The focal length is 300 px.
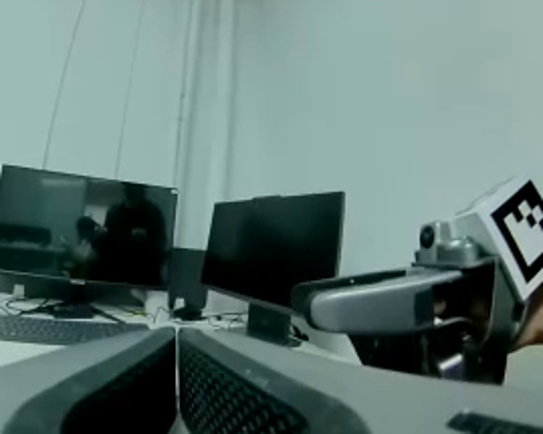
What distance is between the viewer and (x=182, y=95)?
1.242 m

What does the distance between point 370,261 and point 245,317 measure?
1.670 ft

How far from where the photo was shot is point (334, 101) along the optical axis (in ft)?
3.974

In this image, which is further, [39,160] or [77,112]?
[77,112]

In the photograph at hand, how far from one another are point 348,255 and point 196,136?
81.4 centimetres

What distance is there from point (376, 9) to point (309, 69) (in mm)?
389

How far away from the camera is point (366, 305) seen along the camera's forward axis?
7.42 inches

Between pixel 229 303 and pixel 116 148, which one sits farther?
pixel 229 303

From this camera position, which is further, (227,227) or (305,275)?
(227,227)

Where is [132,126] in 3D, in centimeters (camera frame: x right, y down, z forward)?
(-58.5, -39.5, 117.4)

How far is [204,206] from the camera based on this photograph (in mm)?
1337

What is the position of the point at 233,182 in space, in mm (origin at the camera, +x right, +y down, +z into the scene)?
(-177, -163, 1446)

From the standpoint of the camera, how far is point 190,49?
4.213 feet

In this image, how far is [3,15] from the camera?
0.817 meters

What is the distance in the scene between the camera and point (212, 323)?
1.044 metres

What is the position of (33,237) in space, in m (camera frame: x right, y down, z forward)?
(-0.730, 0.083, 0.758)

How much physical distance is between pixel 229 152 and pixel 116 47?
2.440ft

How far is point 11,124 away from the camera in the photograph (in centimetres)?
86.7

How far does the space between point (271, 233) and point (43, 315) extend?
29.15 inches

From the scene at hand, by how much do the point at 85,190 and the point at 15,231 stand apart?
0.270m

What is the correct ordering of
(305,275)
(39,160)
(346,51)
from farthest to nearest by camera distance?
(346,51)
(39,160)
(305,275)

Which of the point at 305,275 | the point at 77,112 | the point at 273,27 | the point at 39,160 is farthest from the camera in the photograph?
the point at 273,27

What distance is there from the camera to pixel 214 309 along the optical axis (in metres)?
1.248
